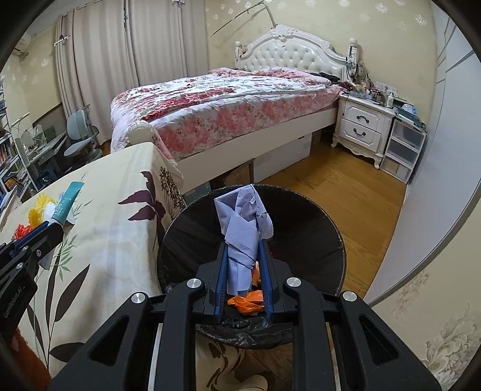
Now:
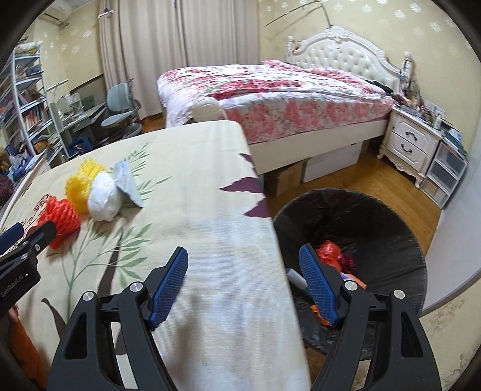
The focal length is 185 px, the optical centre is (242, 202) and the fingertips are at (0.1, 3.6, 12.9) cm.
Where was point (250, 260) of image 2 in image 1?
[125, 251]
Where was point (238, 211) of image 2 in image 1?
[125, 218]
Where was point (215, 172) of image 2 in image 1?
[120, 190]
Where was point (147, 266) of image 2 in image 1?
[72, 261]
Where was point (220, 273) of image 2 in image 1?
[107, 261]
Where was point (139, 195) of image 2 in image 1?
[73, 216]
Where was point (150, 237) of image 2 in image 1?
[76, 243]
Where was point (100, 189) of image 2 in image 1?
[48, 215]
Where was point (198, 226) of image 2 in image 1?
[101, 232]
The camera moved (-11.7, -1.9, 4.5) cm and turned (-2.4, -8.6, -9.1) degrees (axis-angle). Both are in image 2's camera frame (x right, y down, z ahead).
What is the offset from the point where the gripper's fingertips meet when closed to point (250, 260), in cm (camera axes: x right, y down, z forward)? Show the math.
In image 1: (125, 251)
Lens distortion: too large to triangulate
Depth by eye ≈ 14.7 cm
Right of the camera = (x − centre x) × depth / focal length = (250 − 242) × 14.7 / 185 = 0.6 cm
Down from the camera = (y − centre y) × depth / focal length = (260 − 202) × 14.7 / 185 = 4.6 cm
Offset = (right, down, depth) − fingertips = (0.6, 4.6, 14.7) − (0.1, 3.6, 12.9) = (0.5, 1.0, 1.8) cm
Between the fingers? maybe
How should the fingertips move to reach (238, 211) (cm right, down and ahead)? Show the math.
In image 1: (125, 218)
Lens distortion: too large to triangulate
Depth by eye ≈ 18.3 cm
Right of the camera = (x − centre x) × depth / focal length = (238 − 242) × 18.3 / 185 = -0.4 cm
Down from the camera = (y − centre y) × depth / focal length = (211 − 202) × 18.3 / 185 = 0.9 cm
Offset = (right, down, depth) − fingertips = (-0.4, 0.9, 18.3) − (0.1, 3.6, 12.9) = (-0.5, -2.7, 5.4) cm
Between the fingers? no
